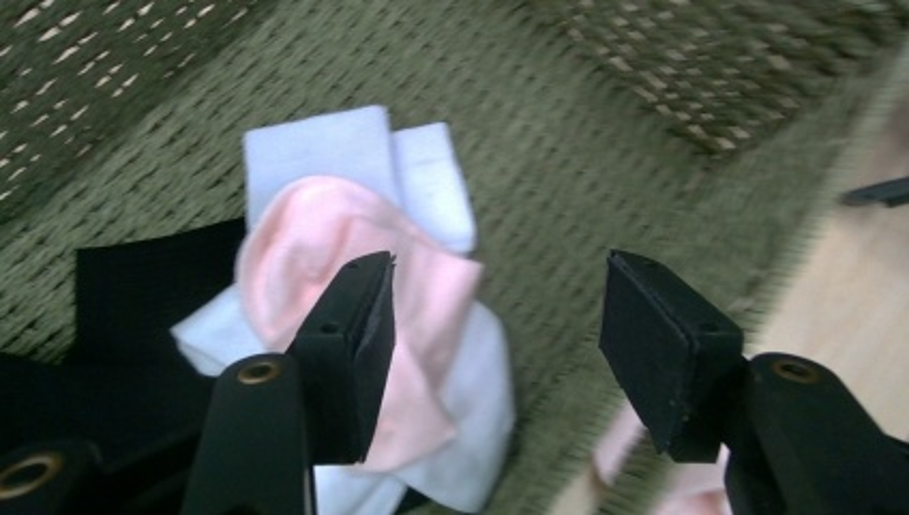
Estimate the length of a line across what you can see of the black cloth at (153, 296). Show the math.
True size ≈ 5.7 cm
Opposite edges: (145, 366), (160, 238)
Size in pixels = √((160 − 145)² + (366 − 238)²) = 129 px
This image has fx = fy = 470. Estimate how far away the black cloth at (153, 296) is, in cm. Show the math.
Depth = focal length × true size ÷ size in pixels = 470 × 5.7 ÷ 129 = 20.8 cm
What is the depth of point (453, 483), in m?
0.191
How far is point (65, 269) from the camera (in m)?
0.209
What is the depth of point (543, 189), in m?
0.247
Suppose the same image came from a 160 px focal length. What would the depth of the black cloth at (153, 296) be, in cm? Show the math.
Depth = focal length × true size ÷ size in pixels = 160 × 5.7 ÷ 129 = 7.1 cm
